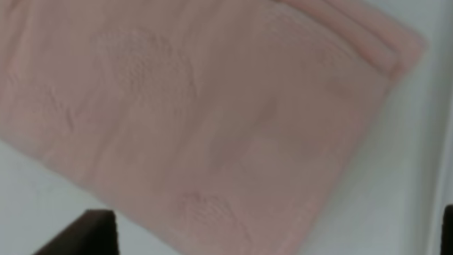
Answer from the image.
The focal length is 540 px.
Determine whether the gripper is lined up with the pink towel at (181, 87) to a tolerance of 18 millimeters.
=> No.
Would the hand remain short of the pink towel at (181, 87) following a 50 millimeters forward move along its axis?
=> Yes.
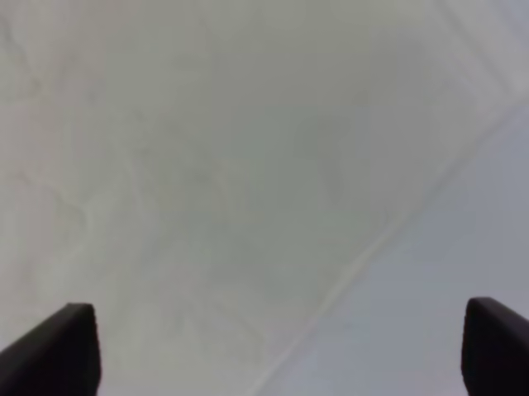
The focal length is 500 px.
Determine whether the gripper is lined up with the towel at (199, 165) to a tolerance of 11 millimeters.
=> No.
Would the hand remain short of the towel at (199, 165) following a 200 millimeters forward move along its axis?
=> No.
